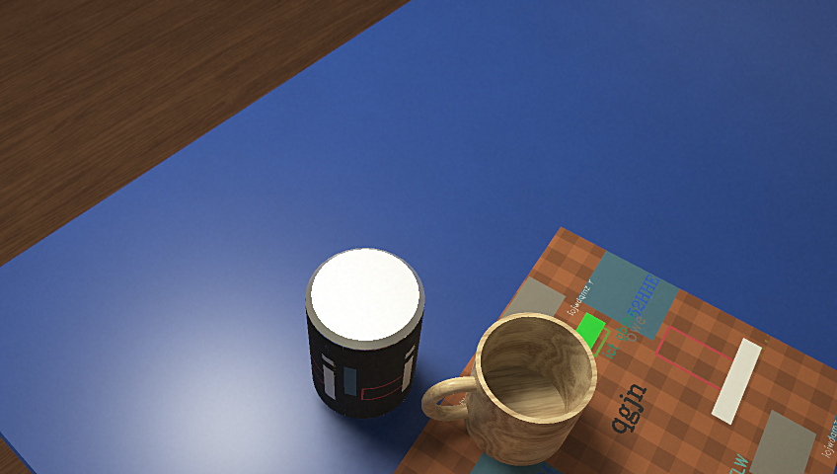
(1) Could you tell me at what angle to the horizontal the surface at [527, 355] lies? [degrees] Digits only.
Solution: 89
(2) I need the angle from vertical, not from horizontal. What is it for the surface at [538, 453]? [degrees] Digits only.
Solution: 1
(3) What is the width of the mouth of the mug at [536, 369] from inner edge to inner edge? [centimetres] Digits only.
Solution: 7
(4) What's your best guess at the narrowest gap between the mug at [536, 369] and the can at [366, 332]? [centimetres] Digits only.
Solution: 2
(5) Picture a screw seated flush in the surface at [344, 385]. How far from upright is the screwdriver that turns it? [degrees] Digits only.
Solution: 90
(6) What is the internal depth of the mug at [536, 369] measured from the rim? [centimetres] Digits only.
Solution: 7
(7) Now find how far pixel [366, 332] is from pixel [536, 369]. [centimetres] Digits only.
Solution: 16
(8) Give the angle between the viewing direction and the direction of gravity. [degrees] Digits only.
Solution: 37
